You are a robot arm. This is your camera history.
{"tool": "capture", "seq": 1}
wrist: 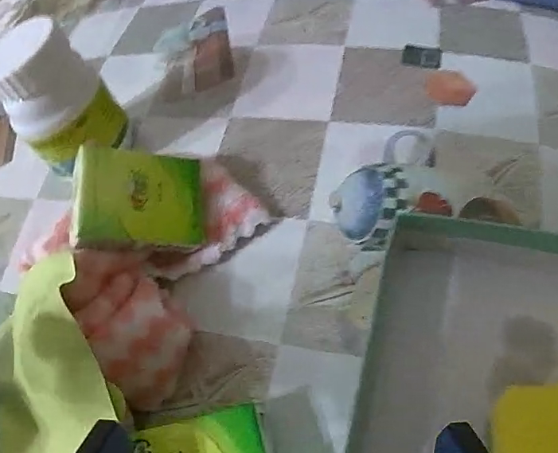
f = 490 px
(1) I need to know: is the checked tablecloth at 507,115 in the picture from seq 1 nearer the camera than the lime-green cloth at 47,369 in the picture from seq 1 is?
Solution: No
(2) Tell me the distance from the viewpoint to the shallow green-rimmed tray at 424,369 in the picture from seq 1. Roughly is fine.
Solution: Approx. 20 centimetres
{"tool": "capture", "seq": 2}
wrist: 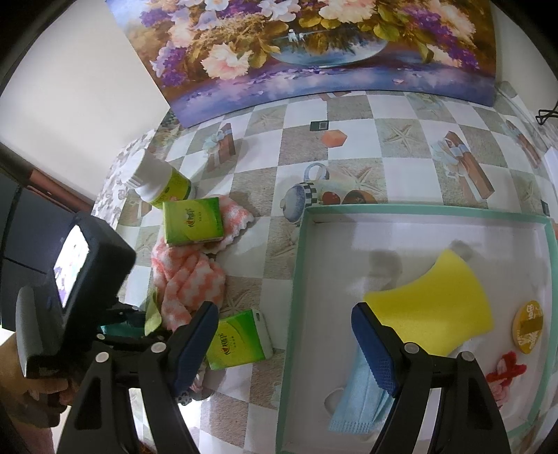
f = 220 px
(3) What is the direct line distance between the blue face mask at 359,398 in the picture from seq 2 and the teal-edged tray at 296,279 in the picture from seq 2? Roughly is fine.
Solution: Approx. 11 centimetres
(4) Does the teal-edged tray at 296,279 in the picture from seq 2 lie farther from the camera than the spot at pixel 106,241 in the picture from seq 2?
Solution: Yes
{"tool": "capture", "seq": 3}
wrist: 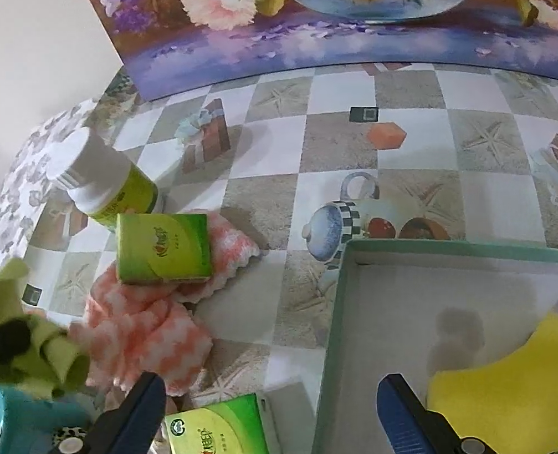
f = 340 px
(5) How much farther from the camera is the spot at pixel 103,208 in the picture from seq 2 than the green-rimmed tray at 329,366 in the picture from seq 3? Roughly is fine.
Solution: 25 centimetres
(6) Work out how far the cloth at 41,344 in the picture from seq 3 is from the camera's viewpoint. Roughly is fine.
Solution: Approx. 13 centimetres
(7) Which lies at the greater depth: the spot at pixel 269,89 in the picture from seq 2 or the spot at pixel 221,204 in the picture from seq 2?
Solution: The spot at pixel 269,89 in the picture from seq 2
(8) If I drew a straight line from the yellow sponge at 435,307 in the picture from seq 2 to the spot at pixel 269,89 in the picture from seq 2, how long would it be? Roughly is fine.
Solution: Approx. 36 centimetres
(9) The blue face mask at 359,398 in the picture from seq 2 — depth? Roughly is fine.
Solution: Approx. 12 centimetres
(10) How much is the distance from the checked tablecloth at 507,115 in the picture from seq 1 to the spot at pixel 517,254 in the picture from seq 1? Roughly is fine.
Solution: Approx. 10 centimetres
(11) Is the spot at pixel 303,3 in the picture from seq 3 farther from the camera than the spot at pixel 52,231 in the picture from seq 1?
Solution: Yes
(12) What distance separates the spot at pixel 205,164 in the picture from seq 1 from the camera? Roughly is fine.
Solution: Approx. 26 centimetres
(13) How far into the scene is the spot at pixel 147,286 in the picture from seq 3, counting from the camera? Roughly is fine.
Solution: Approx. 21 centimetres
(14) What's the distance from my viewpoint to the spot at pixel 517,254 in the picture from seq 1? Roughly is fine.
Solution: Approx. 21 centimetres
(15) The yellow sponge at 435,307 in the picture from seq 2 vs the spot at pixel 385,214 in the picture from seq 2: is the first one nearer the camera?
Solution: Yes
